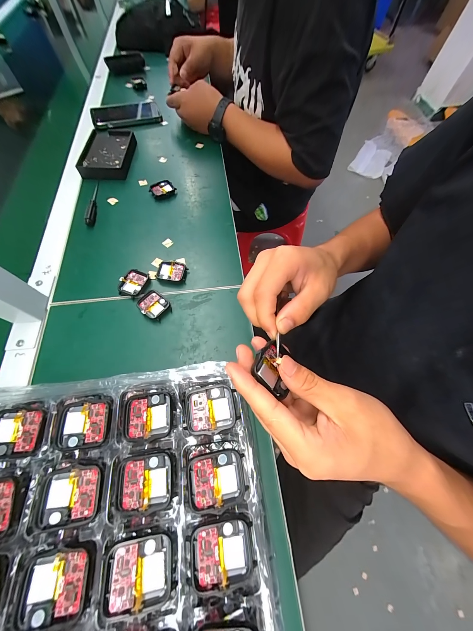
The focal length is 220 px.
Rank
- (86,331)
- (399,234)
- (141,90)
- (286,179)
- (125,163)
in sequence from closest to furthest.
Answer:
(399,234) → (86,331) → (125,163) → (286,179) → (141,90)

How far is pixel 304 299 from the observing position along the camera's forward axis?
7.79 inches

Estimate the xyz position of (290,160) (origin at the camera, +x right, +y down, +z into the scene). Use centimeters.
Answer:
(11.3, -32.7, 45.8)

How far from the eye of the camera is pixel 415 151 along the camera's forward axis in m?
0.30

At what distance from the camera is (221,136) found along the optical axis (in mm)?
506

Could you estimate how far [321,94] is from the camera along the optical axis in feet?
1.21

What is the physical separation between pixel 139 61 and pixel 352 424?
42.27 inches

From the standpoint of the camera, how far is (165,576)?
15.1 centimetres

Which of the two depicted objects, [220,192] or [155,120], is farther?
[155,120]

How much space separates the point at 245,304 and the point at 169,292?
0.18m

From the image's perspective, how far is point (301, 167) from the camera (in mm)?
452

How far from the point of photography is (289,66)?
352mm

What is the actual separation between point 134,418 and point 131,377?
5.6cm

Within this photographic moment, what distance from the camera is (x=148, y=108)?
22.21 inches

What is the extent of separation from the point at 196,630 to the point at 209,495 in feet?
0.24

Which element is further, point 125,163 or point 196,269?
point 125,163

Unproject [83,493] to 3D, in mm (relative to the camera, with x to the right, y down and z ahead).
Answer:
(-119, 138, 169)

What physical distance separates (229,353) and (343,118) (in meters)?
0.49

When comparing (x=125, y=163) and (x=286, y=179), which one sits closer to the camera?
(x=125, y=163)

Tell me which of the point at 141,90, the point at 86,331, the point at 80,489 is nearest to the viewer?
the point at 80,489

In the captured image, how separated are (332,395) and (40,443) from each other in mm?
242

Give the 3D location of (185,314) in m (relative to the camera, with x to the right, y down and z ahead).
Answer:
(-0.076, -0.001, 0.328)

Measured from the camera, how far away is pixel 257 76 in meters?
0.43
